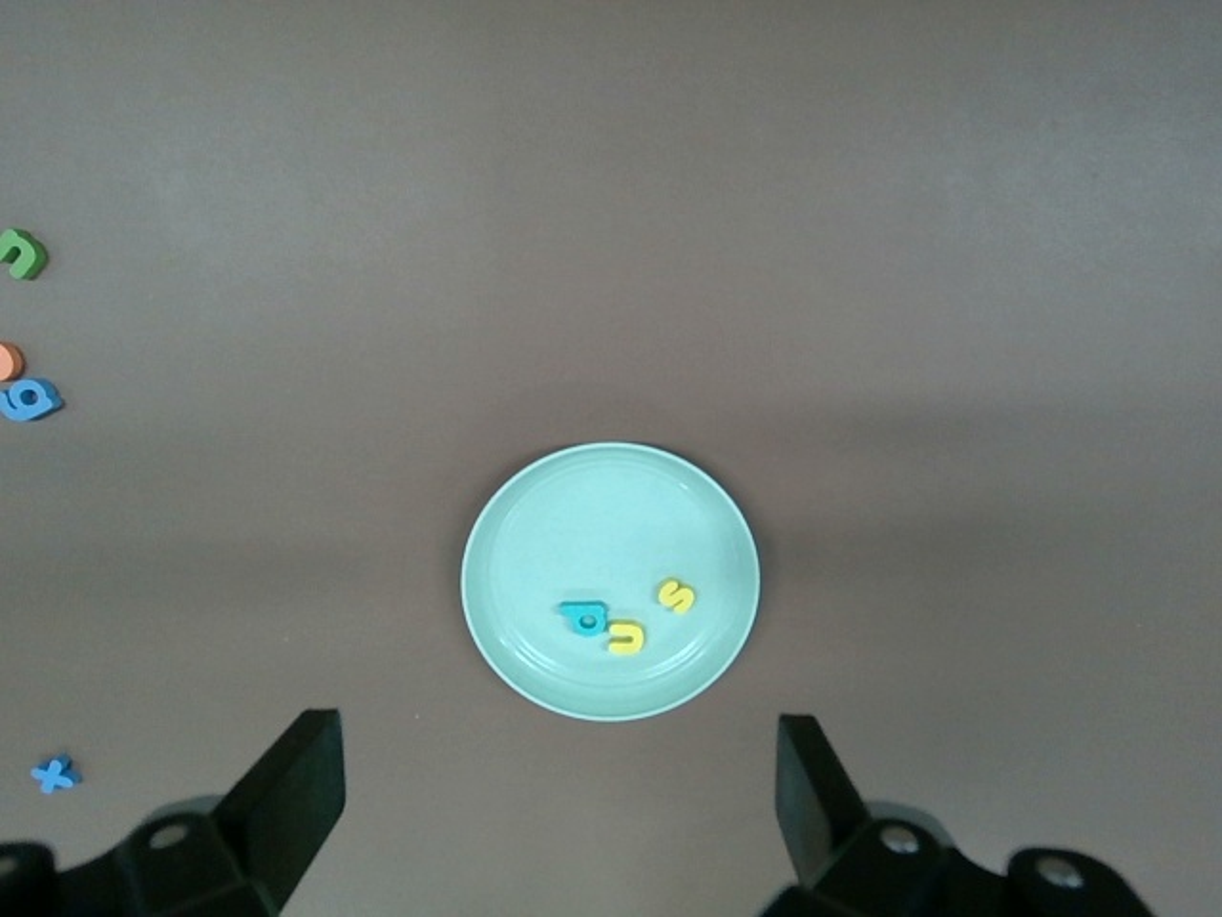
### Would you mind estimating how wide the blue plate is (cm)?
19.6 centimetres

### Give me the depth of the blue plate. Measure in cm.
50.2 centimetres

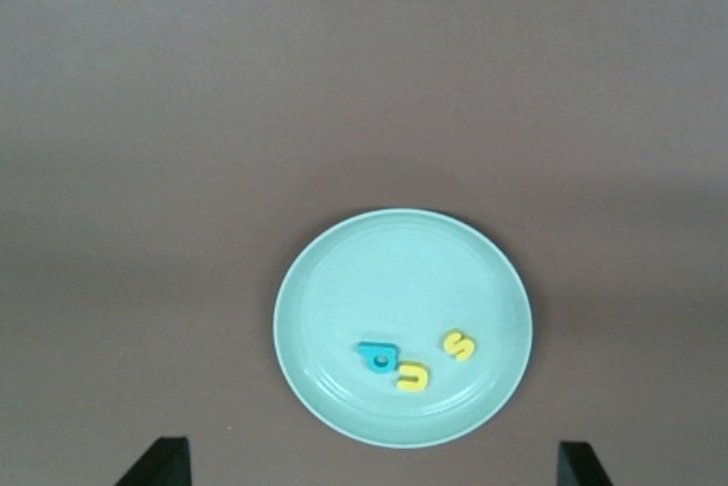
### Give me the depth of the blue plate. Measure in cm.
49.2 centimetres

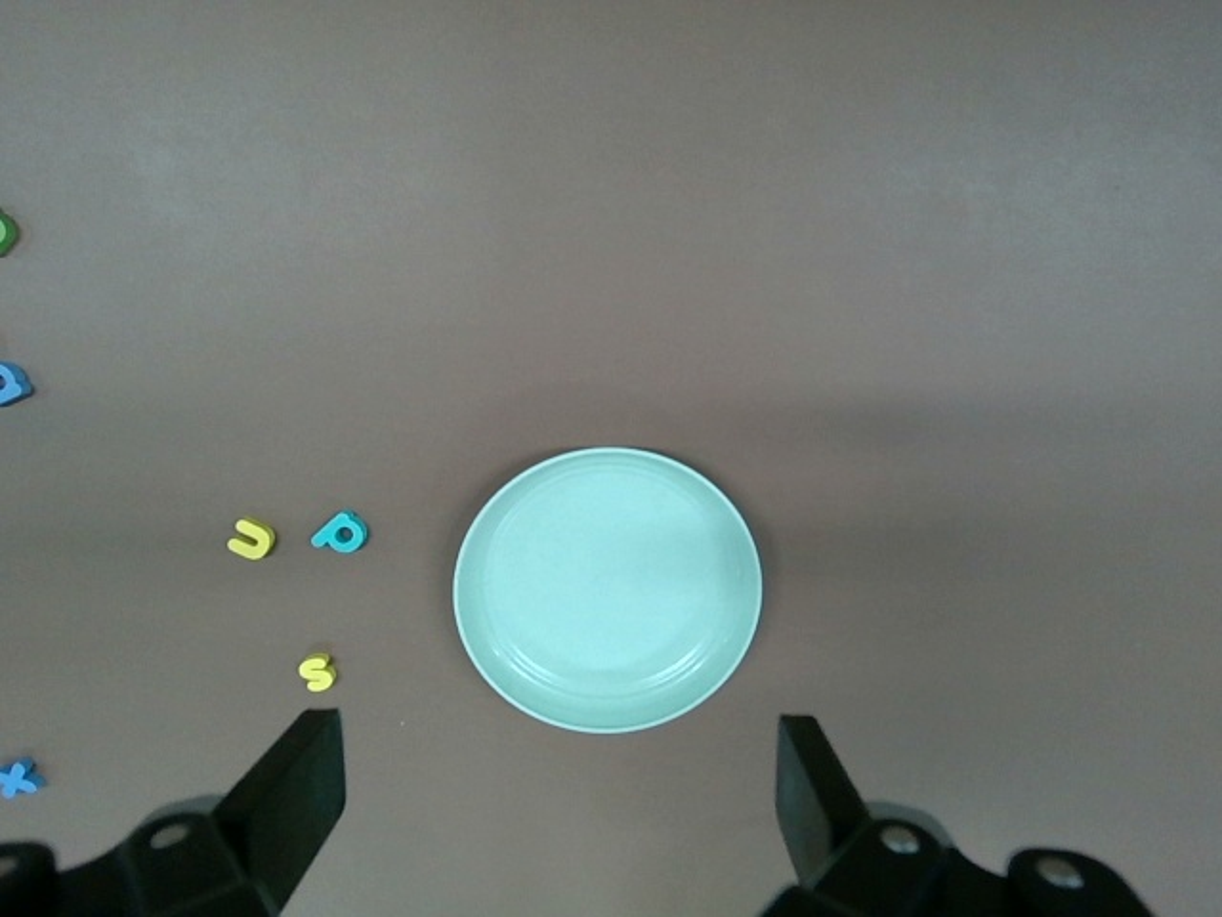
### Give me the depth of the blue plate. Measure in cm.
49.5 centimetres

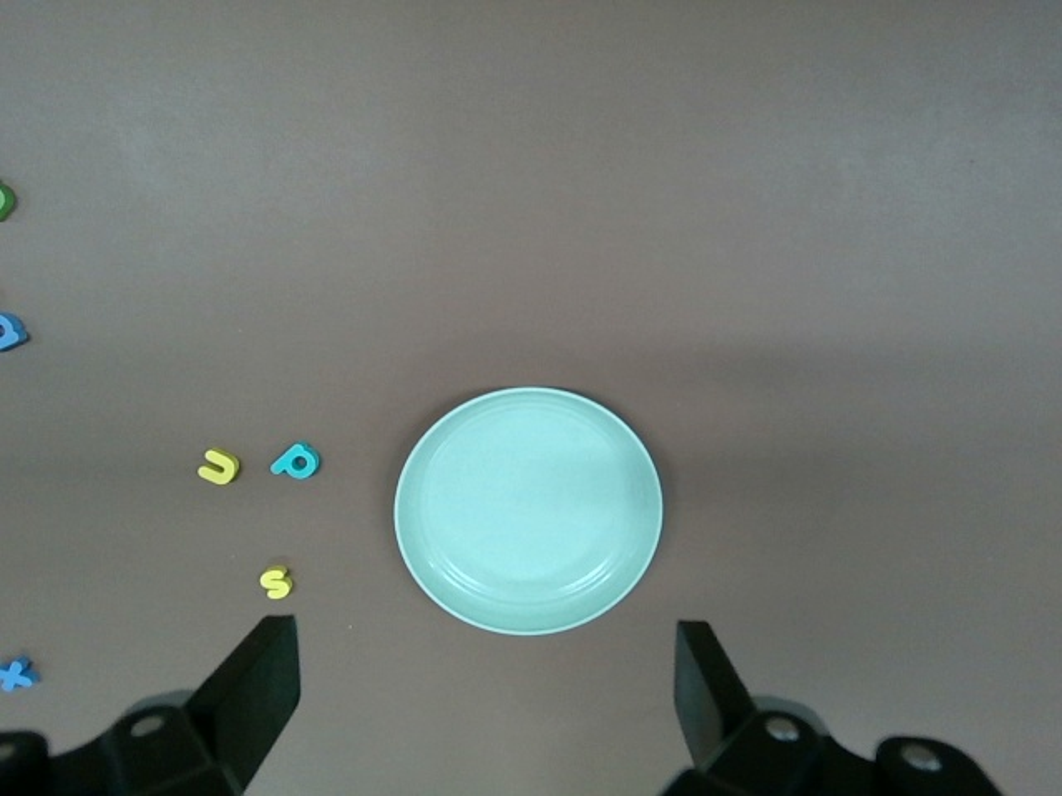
### Give me the depth of the blue plate. Measure in cm.
49.4 centimetres

